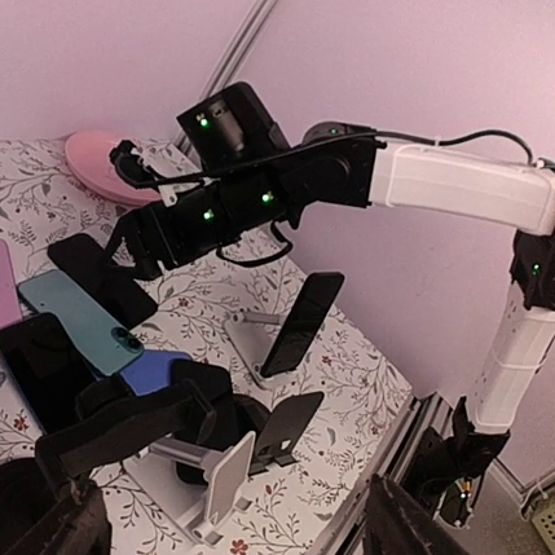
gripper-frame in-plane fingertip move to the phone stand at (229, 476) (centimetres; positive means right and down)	(-1, 20)
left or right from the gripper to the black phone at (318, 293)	right
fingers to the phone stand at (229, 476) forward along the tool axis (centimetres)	17
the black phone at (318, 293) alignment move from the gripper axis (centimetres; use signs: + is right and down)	(9, 14)
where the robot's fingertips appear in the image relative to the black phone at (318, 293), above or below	below
